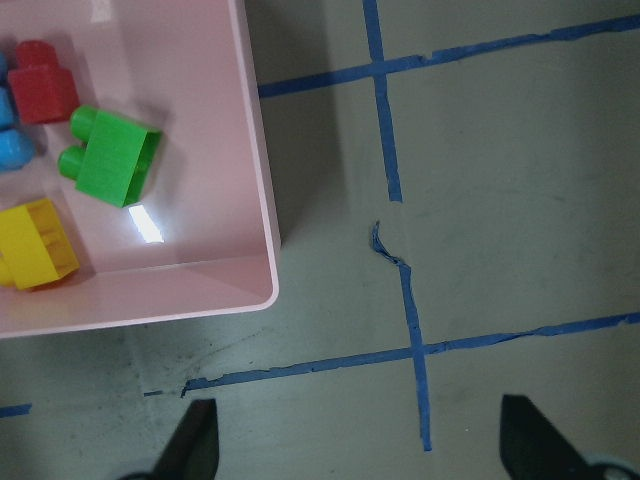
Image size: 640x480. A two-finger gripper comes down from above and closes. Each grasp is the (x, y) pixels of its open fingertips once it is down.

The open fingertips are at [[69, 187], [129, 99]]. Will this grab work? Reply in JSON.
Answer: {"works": true}

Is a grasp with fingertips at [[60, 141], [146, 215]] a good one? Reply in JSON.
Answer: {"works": true}

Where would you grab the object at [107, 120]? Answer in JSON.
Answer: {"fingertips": [[70, 183], [122, 100]]}

